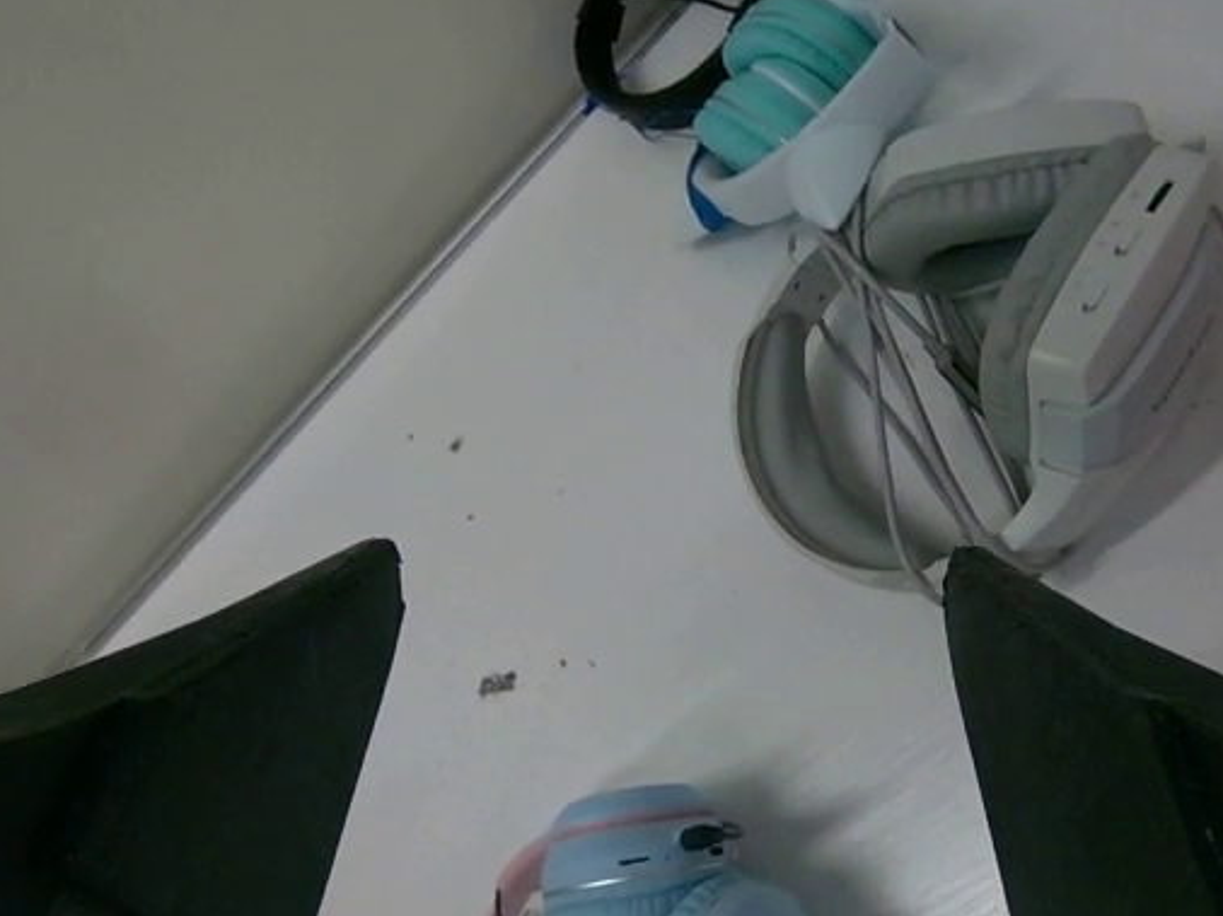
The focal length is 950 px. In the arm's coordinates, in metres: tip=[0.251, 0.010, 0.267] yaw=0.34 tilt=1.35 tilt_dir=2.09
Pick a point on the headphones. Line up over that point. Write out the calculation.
Headphones: at (627, 864)
Going straight down, the gripper lands at: (1129, 735)
Gap right in the image ~ -0.165 m
Gap up in the image ~ -0.043 m
Image right, in the arm's axes = (cos(yaw), sin(yaw)) = (cos(0.34), sin(0.34)) = (0.943, 0.333)
Image up, in the arm's axes = (-sin(yaw), cos(yaw)) = (-0.333, 0.943)
Move = gap right * image right + gap up * image up = -0.165 * (0.943, 0.333) + (-0.043) * (-0.333, 0.943) = (-0.141, -0.095) m
Goal = tip + move = (0.251, 0.010) + (-0.141, -0.095) = (0.110, -0.085) m
Distance to move = sqrt((-0.141)**2 + (-0.095)**2) = 0.170 m
Lined up already (within 0.02 m)? 0.170 >= 0.02, so no
